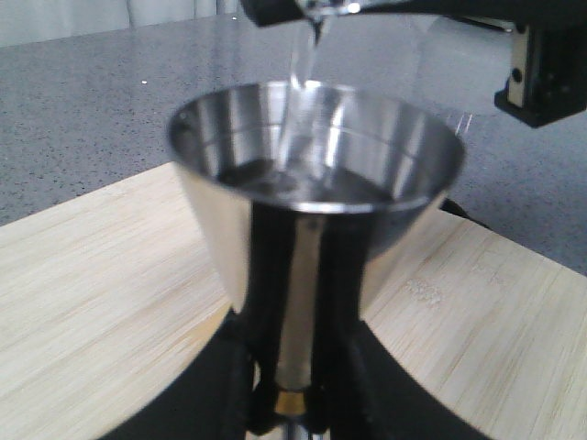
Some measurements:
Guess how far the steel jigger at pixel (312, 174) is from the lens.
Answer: 11.5 cm
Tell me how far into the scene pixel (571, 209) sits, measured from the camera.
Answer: 36.6 cm
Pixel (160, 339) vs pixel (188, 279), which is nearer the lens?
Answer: pixel (160, 339)
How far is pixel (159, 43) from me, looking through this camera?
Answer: 57.7 cm
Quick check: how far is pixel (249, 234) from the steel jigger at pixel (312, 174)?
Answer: 5.1 cm
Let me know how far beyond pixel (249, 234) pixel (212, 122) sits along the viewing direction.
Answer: 3.4 cm
